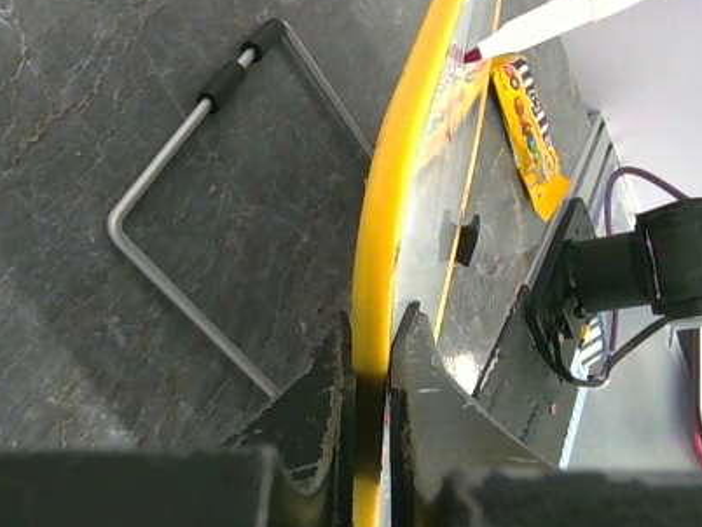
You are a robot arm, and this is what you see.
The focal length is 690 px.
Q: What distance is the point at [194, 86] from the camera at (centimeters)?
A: 28.0 centimeters
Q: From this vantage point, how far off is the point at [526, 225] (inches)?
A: 21.6 inches
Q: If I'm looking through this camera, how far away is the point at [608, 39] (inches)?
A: 29.2 inches
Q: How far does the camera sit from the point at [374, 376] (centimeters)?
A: 11.2 centimeters
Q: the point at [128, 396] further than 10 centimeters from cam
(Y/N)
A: Y
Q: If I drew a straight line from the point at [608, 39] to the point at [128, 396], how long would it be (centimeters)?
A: 69.0 centimeters
